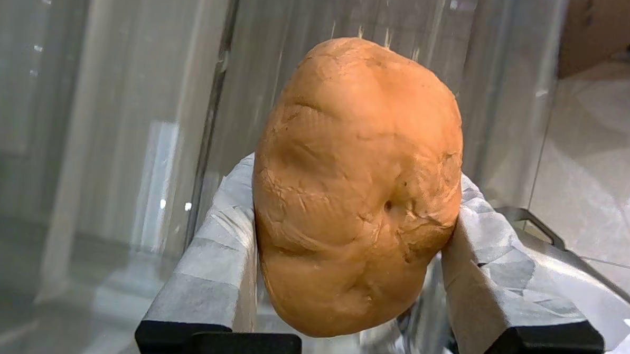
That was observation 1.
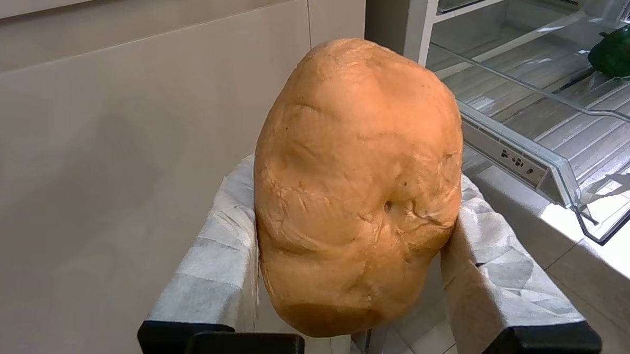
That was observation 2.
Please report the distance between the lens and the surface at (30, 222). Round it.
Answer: 28 cm
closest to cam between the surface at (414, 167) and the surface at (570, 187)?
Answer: the surface at (414, 167)
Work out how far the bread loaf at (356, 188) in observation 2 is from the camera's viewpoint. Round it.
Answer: 10 cm
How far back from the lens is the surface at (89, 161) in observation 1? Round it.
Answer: 32 cm
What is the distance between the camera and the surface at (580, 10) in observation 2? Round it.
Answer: 66 cm
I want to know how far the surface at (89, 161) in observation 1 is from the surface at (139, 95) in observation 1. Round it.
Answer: 8 cm
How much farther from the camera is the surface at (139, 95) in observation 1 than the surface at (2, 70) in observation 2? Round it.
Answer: 10 cm
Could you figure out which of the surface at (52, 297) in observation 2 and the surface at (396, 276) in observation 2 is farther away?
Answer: the surface at (52, 297) in observation 2
